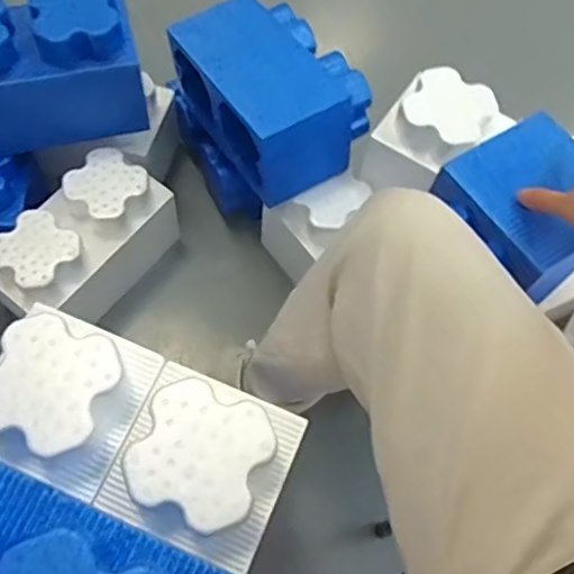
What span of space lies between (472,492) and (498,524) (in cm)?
2.8

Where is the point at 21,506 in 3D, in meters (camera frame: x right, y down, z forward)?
(-0.178, 0.148, 0.423)

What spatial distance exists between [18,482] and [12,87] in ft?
2.147

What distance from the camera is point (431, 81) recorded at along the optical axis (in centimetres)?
93.9

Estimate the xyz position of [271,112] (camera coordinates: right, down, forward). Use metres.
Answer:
(-0.022, -0.240, 0.895)

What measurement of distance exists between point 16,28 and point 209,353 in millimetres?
559

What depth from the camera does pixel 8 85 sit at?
888mm

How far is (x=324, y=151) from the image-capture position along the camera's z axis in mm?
973

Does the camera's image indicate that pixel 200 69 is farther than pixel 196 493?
Yes

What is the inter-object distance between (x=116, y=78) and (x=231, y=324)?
43.0 cm

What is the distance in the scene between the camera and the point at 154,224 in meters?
1.197

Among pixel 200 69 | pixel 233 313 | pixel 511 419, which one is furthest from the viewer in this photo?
pixel 233 313

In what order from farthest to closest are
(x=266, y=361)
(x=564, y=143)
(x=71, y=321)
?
(x=266, y=361), (x=564, y=143), (x=71, y=321)

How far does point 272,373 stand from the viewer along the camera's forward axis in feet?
2.653

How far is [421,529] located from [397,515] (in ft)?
0.090

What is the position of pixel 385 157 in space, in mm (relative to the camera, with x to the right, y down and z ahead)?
(149, -196, 993)

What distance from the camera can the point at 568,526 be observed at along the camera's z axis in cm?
47.4

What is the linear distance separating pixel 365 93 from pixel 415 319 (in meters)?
0.515

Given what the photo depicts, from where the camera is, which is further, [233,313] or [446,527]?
[233,313]

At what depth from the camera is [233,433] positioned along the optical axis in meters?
0.548

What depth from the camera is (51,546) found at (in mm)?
368

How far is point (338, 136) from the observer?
3.169ft
